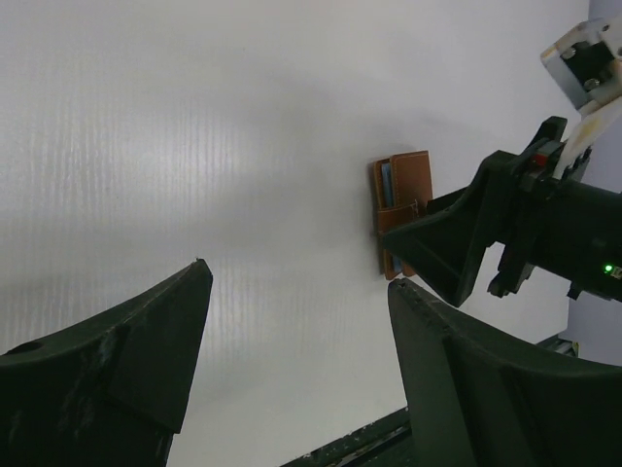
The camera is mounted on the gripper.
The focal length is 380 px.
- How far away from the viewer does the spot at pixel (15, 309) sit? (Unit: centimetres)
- Approximately 17.2 centimetres.
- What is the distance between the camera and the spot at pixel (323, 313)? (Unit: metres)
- Looks like 0.297 metres.
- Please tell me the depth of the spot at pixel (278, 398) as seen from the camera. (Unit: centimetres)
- It's roughly 27.4 centimetres from the lens.
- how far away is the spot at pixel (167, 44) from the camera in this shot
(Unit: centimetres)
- Around 20.9 centimetres.
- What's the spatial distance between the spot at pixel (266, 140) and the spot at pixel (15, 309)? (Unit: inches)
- approx 6.5 inches
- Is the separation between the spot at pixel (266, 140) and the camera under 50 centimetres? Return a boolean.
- true
